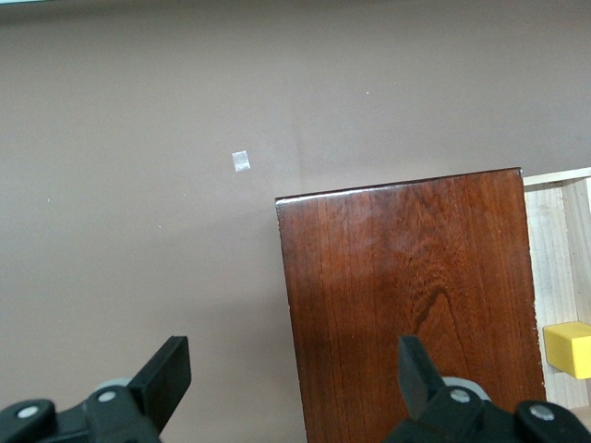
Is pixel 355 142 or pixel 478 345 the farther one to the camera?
pixel 355 142

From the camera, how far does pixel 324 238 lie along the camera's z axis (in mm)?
367

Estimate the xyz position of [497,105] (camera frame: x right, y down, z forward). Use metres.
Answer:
(0.320, -0.193, 0.572)

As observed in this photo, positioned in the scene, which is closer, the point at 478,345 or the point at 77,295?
the point at 478,345

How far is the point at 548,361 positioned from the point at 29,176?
31.71 inches

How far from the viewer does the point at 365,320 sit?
370 millimetres

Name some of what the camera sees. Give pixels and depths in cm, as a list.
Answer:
- yellow block [570, 349]: 42.2 cm

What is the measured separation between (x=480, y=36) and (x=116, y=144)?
608 mm

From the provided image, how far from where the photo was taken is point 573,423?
0.295 ft

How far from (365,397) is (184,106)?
1.603 feet

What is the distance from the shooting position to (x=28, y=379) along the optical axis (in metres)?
0.579

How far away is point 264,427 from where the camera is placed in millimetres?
583

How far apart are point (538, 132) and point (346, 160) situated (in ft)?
1.033

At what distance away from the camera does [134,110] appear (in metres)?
0.568

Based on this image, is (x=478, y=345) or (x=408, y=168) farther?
(x=408, y=168)

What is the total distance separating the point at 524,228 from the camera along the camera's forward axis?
370mm

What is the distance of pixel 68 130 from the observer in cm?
56.8

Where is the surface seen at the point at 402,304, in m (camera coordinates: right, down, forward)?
(0.108, 0.082, 0.371)
